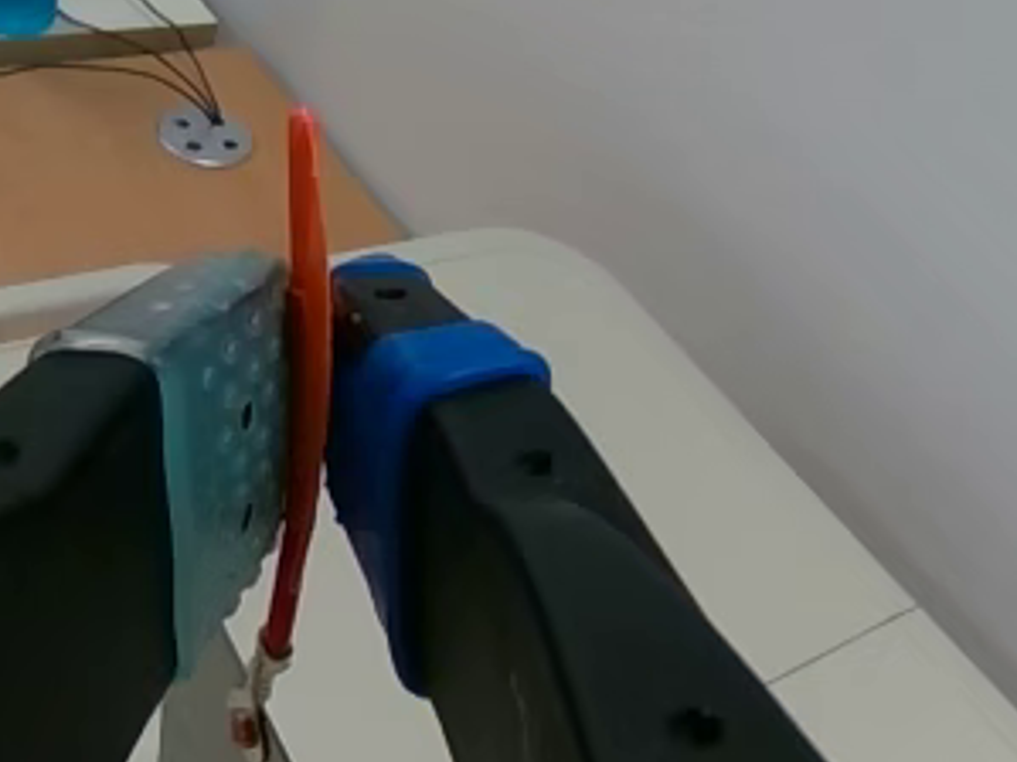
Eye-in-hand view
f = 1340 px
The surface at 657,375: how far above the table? 0.000m
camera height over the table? 0.398m
